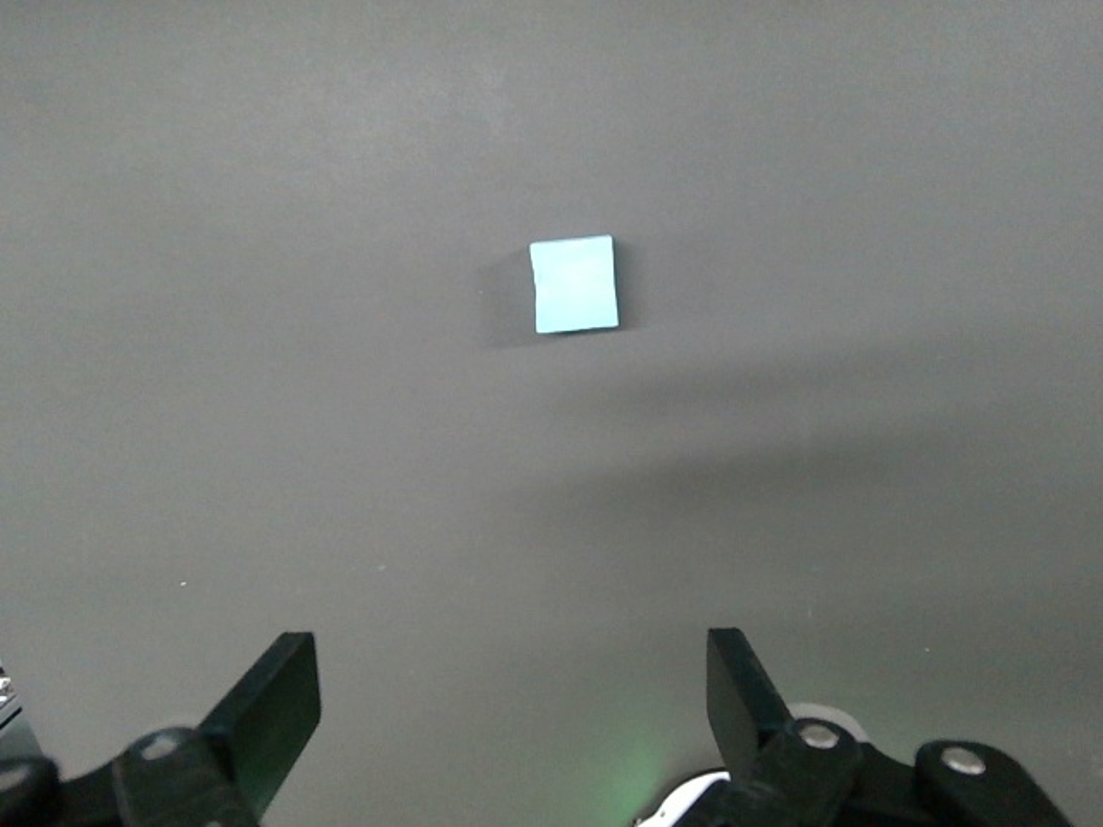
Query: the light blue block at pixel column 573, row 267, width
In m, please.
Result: 0.054 m
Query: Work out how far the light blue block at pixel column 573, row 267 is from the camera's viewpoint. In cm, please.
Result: 46.1 cm
